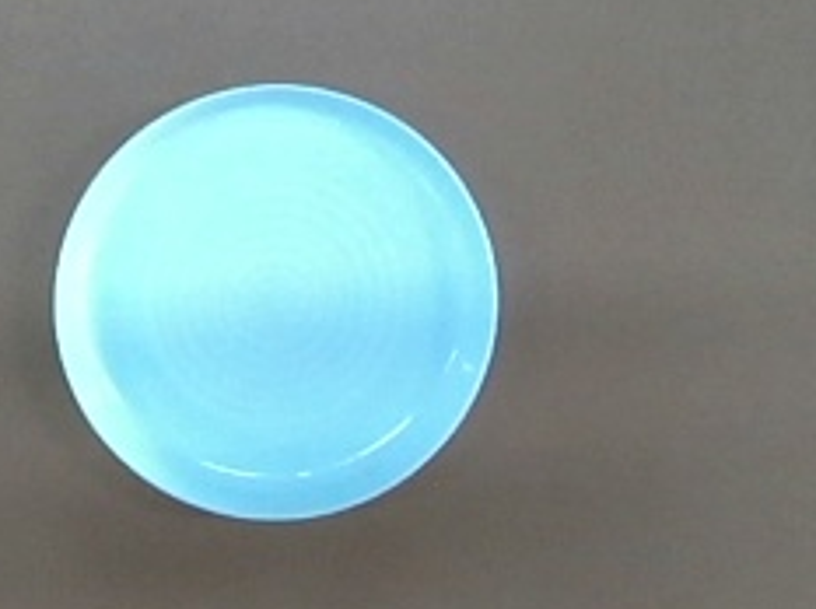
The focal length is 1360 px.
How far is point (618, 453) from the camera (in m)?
0.595
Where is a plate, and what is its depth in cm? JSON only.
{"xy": [274, 292], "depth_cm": 58.1}
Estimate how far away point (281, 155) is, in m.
0.567
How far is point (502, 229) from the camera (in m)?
0.578
